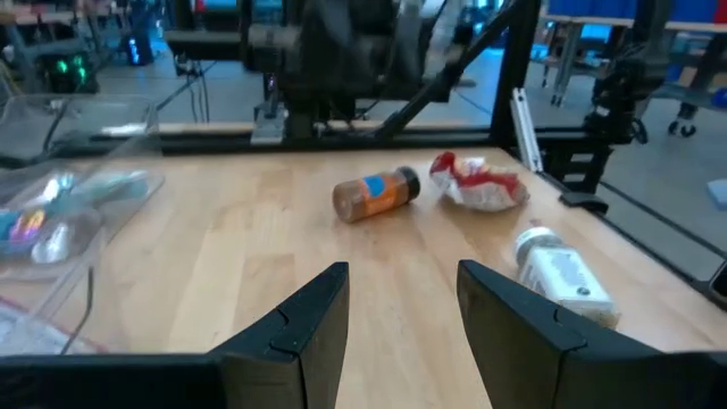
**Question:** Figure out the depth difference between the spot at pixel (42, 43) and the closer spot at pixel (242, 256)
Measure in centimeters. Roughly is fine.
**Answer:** 322 centimeters

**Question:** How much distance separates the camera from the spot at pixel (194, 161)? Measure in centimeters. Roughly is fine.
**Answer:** 57 centimeters

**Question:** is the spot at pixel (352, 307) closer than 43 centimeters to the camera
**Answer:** yes

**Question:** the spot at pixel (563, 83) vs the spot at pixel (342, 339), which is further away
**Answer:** the spot at pixel (563, 83)

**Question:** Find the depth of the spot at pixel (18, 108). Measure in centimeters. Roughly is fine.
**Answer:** 51 centimeters

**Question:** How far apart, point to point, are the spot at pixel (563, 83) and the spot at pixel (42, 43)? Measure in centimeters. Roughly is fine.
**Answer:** 560 centimeters

